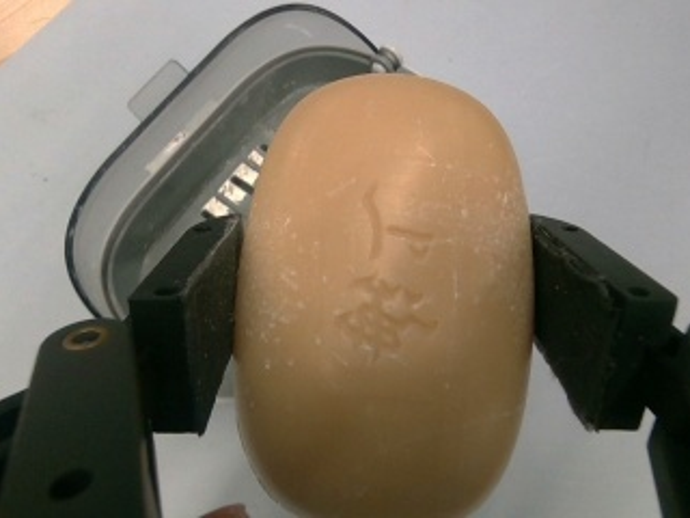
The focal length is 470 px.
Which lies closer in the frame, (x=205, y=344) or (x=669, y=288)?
(x=205, y=344)

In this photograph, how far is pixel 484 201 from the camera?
8.5 centimetres

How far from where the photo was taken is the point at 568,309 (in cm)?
8.4

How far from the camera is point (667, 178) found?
0.666ft

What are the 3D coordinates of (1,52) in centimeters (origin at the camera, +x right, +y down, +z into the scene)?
(-17.9, -10.8, 24.5)

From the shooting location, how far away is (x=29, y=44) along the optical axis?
0.213 meters

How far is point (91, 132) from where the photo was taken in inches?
8.01

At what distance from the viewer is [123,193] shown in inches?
5.96

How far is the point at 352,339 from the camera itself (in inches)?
2.93

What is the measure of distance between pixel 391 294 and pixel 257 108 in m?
0.112

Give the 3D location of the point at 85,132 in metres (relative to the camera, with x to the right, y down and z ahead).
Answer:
(-0.113, -0.055, 0.203)

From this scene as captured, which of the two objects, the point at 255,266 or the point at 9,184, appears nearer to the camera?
the point at 255,266

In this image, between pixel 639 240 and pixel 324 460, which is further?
pixel 639 240

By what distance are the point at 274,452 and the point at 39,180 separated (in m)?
0.179

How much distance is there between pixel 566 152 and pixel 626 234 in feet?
0.143

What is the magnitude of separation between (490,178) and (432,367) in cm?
3.7

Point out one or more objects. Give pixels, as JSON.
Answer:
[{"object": "clear grey soap dish", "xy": [169, 188]}]

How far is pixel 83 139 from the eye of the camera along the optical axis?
0.665 feet
